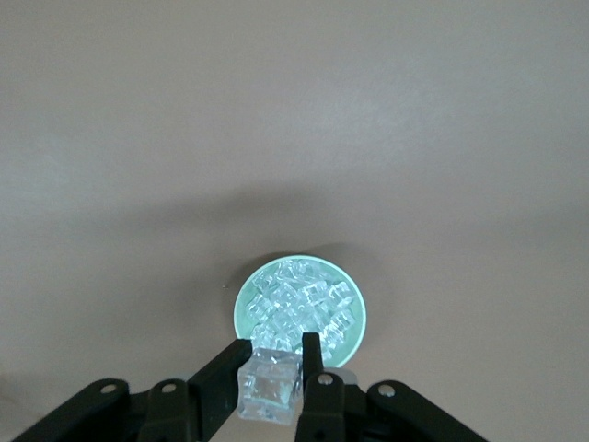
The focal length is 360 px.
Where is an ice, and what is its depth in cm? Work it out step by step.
Pixel: (269, 378)
Edges: (263, 420), (273, 350)
Size in pixels = √((273 - 263)² + (420 - 350)²) = 71 px
Physical size ≈ 2.8 cm
Depth = focal length × physical size / size in pixels = 360 × 2.8 / 71 = 14.2 cm
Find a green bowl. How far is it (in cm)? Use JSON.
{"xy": [244, 322], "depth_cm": 37.5}
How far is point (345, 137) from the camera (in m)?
0.374
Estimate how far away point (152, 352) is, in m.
0.421
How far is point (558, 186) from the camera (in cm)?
37.9
